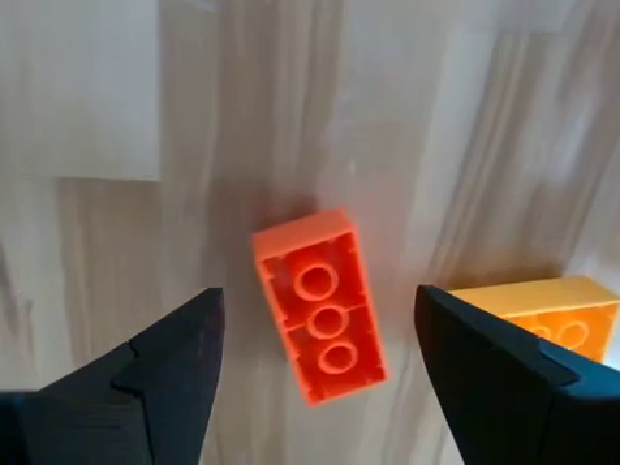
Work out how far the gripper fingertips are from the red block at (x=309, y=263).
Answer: 25 mm
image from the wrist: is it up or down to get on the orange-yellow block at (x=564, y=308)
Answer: Down
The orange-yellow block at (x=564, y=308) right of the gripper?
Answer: Yes
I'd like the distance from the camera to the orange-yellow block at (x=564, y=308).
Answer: 158 mm
